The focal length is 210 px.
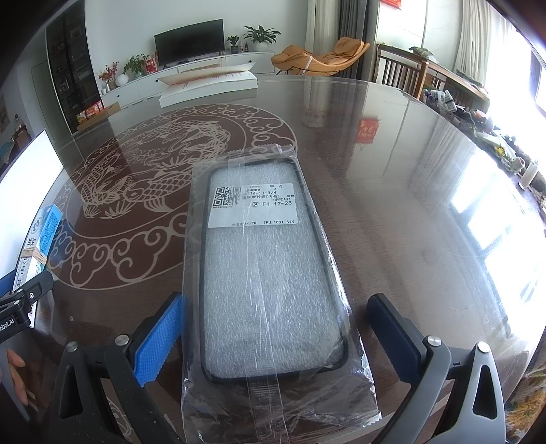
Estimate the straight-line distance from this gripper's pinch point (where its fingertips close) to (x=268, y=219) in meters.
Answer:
0.05

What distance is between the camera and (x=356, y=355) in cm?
8.3

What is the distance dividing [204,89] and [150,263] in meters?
0.38

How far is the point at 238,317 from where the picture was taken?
0.314 feet

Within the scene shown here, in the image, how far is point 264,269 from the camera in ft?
0.37

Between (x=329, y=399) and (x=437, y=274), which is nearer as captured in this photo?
(x=329, y=399)

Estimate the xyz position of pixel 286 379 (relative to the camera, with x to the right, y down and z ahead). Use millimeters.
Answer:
(4, 64, 77)

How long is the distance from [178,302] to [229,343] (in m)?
0.04

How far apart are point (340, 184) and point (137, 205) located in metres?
0.19

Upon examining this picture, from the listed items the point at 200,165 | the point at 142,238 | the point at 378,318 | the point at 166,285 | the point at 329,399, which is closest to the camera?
the point at 329,399

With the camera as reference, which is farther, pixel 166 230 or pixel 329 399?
pixel 166 230

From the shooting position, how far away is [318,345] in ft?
0.28

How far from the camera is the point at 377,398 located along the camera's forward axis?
0.08 metres

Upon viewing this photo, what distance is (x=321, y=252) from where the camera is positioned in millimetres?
118

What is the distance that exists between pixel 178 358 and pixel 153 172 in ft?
0.61

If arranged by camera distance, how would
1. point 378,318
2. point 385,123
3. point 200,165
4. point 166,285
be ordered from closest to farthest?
point 378,318
point 166,285
point 200,165
point 385,123

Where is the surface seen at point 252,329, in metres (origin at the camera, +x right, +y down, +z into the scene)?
(-0.012, 0.044, 0.092)

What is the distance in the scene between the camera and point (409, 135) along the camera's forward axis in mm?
255

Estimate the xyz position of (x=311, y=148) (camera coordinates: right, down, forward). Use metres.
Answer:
(0.038, -0.094, 0.211)

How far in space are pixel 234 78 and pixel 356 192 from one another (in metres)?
0.38

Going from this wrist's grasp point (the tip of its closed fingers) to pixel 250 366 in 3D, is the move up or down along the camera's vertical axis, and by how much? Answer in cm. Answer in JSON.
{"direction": "down", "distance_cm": 2.2}

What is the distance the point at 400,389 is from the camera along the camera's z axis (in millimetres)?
81

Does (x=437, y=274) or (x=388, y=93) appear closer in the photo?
(x=437, y=274)

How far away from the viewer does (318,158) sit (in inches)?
7.84

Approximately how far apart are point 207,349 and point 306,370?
0.05 meters

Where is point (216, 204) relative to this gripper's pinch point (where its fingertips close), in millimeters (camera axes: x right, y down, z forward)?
(-43, -58, 14)

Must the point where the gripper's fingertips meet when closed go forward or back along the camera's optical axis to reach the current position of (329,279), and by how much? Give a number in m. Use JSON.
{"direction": "back", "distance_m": 0.022}
